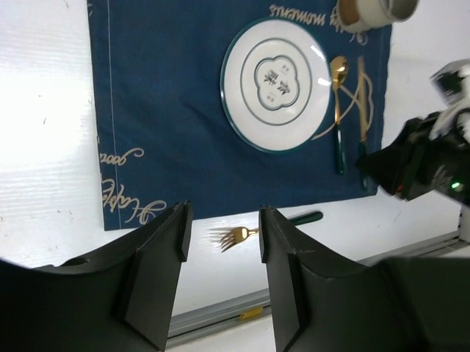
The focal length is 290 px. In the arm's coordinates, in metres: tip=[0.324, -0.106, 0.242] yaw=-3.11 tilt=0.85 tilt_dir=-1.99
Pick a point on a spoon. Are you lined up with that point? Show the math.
Spoon: at (338, 66)
Spot straight below the gripper: (148, 169)
Offset right in the picture: about 0.286 m
Offset up in the picture: about 0.149 m
Picture right, in the arm's axes = (cos(yaw), sin(yaw)) = (cos(-3.11), sin(-3.11)) = (-1.000, -0.032)
Picture up, in the arm's axes = (-sin(yaw), cos(yaw)) = (0.032, -1.000)
Move = offset right * picture right + offset up * picture up = 0.286 * (-1.000, -0.032) + 0.149 * (0.032, -1.000) = (-0.281, -0.158) m
Target = tip + move = (0.324, -0.106) + (-0.281, -0.158) = (0.043, -0.264) m
Length of the move = sqrt((-0.281)^2 + (-0.158)^2) = 0.322 m
Lined up (within 0.02 m)? 0.322 >= 0.02, so no
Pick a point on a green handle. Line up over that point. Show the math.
Green handle: at (312, 216)
Spot straight below the gripper: (148, 169)
Offset right in the picture: about 0.256 m
Offset up in the picture: about -0.087 m
Picture right, in the arm's axes = (cos(yaw), sin(yaw)) = (cos(-3.11), sin(-3.11)) = (-1.000, -0.032)
Picture up, in the arm's axes = (-sin(yaw), cos(yaw)) = (0.032, -1.000)
Move = offset right * picture right + offset up * picture up = 0.256 * (-1.000, -0.032) + (-0.087) * (0.032, -1.000) = (-0.259, 0.079) m
Target = tip + move = (0.324, -0.106) + (-0.259, 0.079) = (0.065, -0.027) m
Length of the move = sqrt((-0.259)^2 + 0.079^2) = 0.271 m
Lined up before the move (within 0.02 m)? 0.271 >= 0.02, so no
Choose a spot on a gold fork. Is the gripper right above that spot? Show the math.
Gold fork: at (236, 235)
Spot straight below the gripper: (148, 169)
Offset right in the picture: about 0.123 m
Offset up in the picture: about -0.102 m
Picture right, in the arm's axes = (cos(yaw), sin(yaw)) = (cos(-3.11), sin(-3.11)) = (-1.000, -0.032)
Picture up, in the arm's axes = (-sin(yaw), cos(yaw)) = (0.032, -1.000)
Move = offset right * picture right + offset up * picture up = 0.123 * (-1.000, -0.032) + (-0.102) * (0.032, -1.000) = (-0.126, 0.098) m
Target = tip + move = (0.324, -0.106) + (-0.126, 0.098) = (0.198, -0.008) m
Length of the move = sqrt((-0.126)^2 + 0.098^2) = 0.160 m
Lined up (within 0.02 m)? 0.160 >= 0.02, so no
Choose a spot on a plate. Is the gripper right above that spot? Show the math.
Plate: at (275, 76)
Spot straight below the gripper: (148, 169)
Offset right in the picture: about 0.173 m
Offset up in the picture: about 0.124 m
Picture right, in the arm's axes = (cos(yaw), sin(yaw)) = (cos(-3.11), sin(-3.11)) = (-1.000, -0.032)
Picture up, in the arm's axes = (-sin(yaw), cos(yaw)) = (0.032, -1.000)
Move = offset right * picture right + offset up * picture up = 0.173 * (-1.000, -0.032) + 0.124 * (0.032, -1.000) = (-0.169, -0.130) m
Target = tip + move = (0.324, -0.106) + (-0.169, -0.130) = (0.155, -0.236) m
Length of the move = sqrt((-0.169)^2 + (-0.130)^2) = 0.213 m
Lined up (within 0.02 m)? 0.213 >= 0.02, so no
